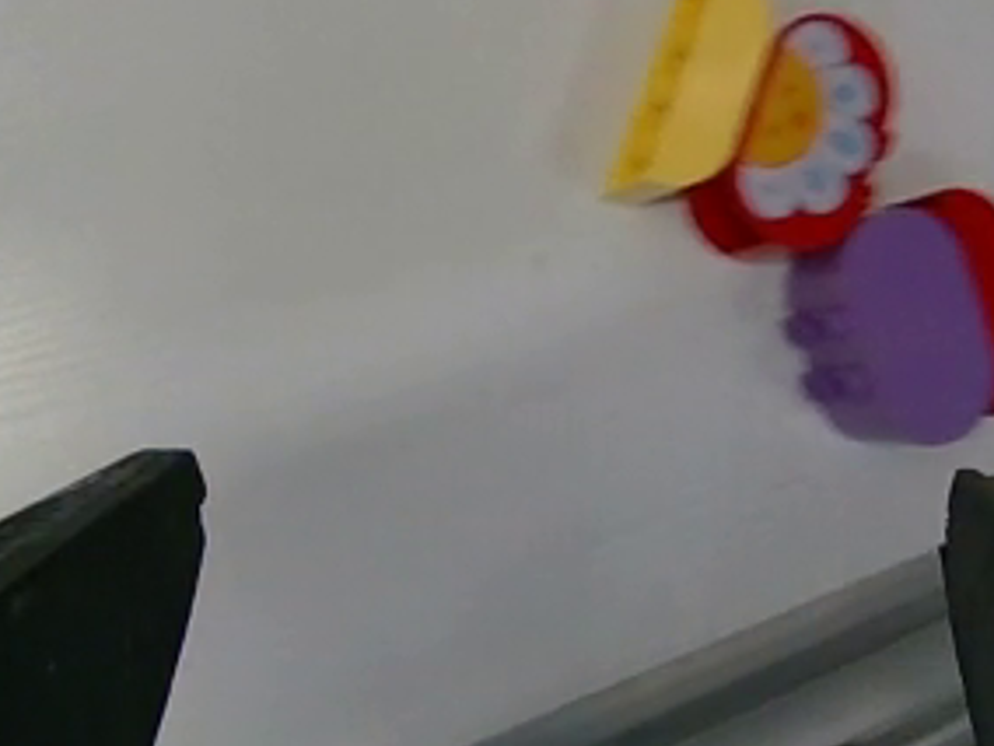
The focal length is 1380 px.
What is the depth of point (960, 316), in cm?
36.3
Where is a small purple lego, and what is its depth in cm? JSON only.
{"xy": [887, 313], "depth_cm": 35.5}
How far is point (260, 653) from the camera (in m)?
0.325
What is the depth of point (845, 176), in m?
0.354
